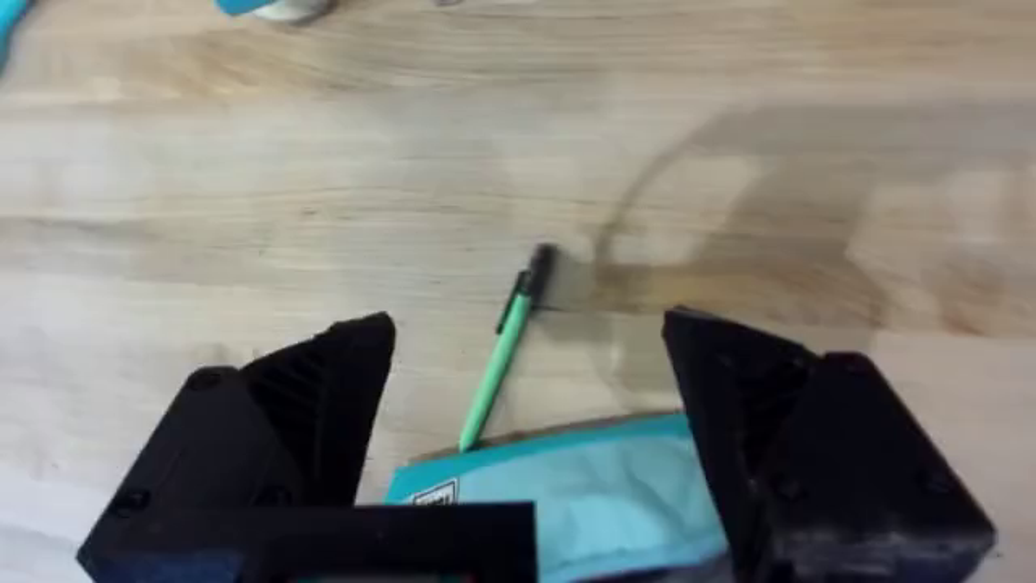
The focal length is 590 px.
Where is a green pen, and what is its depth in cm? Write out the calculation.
Pixel: (530, 282)
Edges: (460, 449), (547, 245)
Size in pixels = √((547 − 460)² + (449 − 245)²) = 222 px
Actual size ≈ 14.3 cm
Distance from the camera = focal length × actual size / size in pixels = 590 × 14.3 / 222 = 38.0 cm
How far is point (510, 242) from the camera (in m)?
0.369
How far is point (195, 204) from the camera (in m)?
0.439
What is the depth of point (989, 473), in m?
0.304
